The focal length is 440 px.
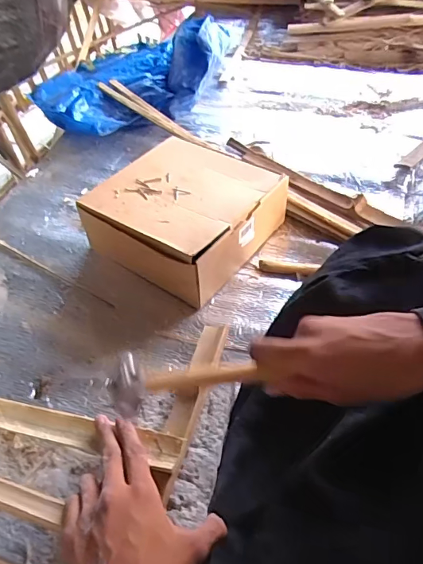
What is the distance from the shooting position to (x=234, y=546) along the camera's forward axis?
0.426 metres

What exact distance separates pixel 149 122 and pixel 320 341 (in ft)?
2.643

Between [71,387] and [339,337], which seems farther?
[71,387]

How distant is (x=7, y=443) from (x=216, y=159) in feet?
1.794

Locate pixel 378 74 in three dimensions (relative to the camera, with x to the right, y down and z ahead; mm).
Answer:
(426, -531, 1130)

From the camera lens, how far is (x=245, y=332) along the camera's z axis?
0.656 m

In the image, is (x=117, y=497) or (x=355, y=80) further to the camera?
(x=355, y=80)

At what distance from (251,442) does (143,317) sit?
29.3 centimetres

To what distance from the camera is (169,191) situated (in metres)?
0.728

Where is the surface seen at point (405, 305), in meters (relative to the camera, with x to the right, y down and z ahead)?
(0.206, 0.024, 0.479)

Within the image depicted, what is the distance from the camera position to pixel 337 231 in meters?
0.758

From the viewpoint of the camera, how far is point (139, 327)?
0.686 metres

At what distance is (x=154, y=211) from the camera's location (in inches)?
27.21

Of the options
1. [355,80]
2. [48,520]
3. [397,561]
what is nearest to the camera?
[397,561]

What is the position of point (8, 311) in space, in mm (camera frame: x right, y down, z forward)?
(-330, 47, 711)

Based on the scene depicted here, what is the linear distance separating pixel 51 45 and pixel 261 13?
0.727 metres

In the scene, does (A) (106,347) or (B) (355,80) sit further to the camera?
(B) (355,80)

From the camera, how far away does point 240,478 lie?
1.500 ft

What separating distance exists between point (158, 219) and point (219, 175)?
0.484ft

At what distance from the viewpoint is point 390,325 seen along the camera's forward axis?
0.359 metres

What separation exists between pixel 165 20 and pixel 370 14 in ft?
3.844

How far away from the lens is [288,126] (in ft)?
3.301

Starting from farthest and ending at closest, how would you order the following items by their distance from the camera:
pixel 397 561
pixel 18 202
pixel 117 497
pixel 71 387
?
pixel 18 202
pixel 71 387
pixel 117 497
pixel 397 561
